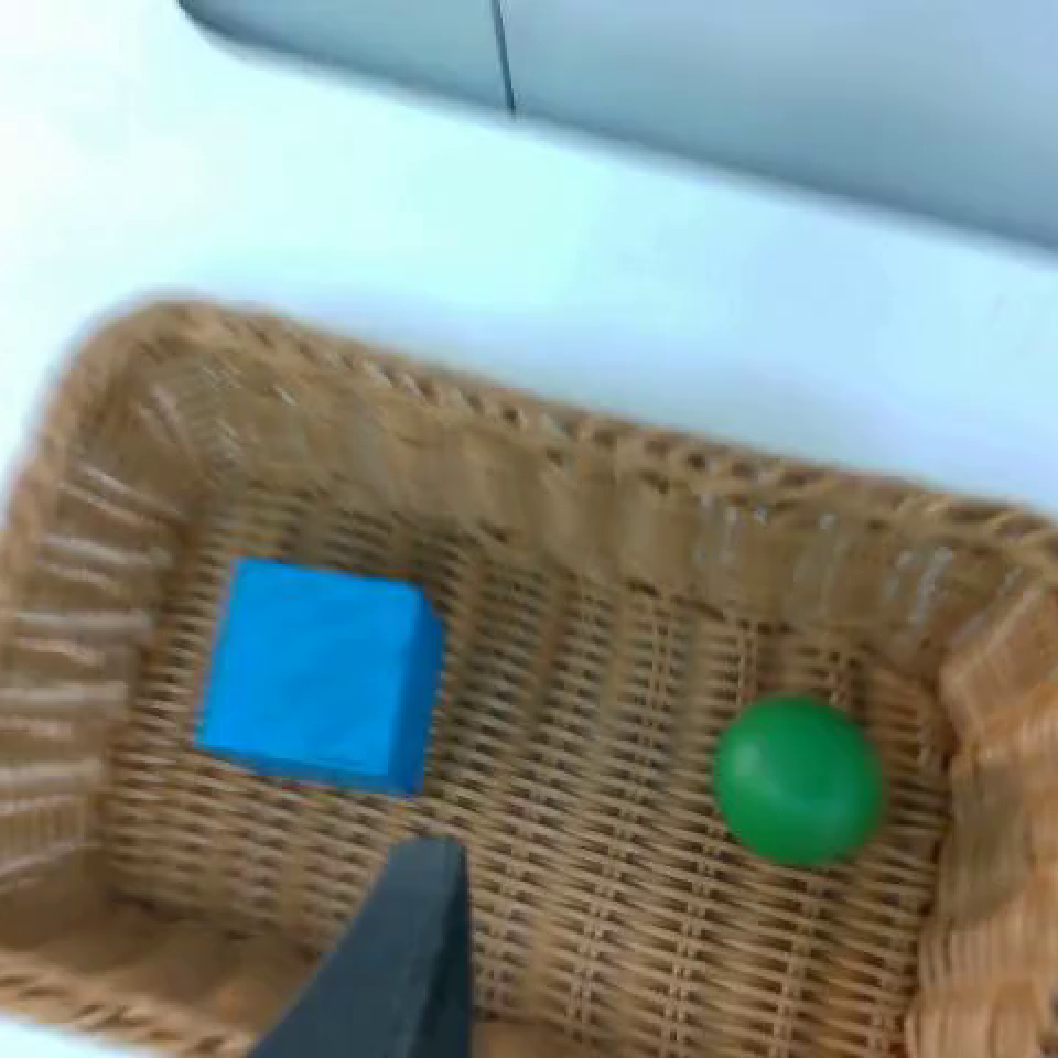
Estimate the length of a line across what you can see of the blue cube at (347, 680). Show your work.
Actual size ≈ 6.2 cm
Edges: (215, 658), (435, 696)
Size in pixels = √((435 − 215)² + (696 − 658)²) = 223 px
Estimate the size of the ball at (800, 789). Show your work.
Actual size ≈ 4.4 cm
Edges: (800, 695), (800, 865)
Size in pixels = 865 − 695 = 170 px
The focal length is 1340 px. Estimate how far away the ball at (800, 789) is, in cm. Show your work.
Depth = focal length × actual size ÷ size in pixels = 1340 × 4.4 ÷ 170 = 34.7 cm
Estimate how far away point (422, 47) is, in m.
0.457
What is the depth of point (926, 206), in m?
0.458
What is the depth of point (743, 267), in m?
0.416
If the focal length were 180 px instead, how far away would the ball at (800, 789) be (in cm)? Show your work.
Depth = focal length × actual size ÷ size in pixels = 180 × 4.4 ÷ 170 = 4.7 cm
